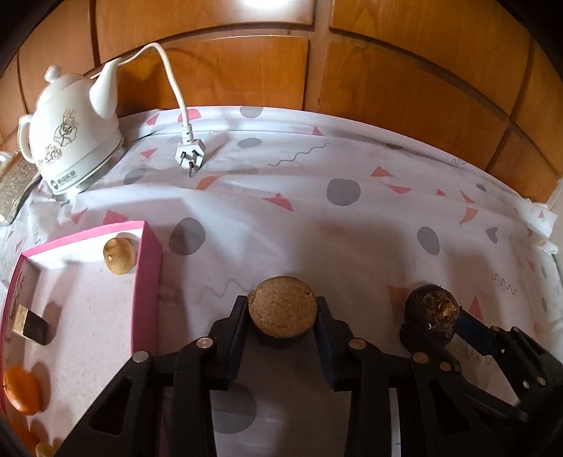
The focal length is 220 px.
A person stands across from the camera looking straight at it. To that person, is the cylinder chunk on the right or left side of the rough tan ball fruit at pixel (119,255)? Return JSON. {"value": "left"}
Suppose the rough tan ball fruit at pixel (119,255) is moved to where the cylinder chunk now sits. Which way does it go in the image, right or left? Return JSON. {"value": "right"}
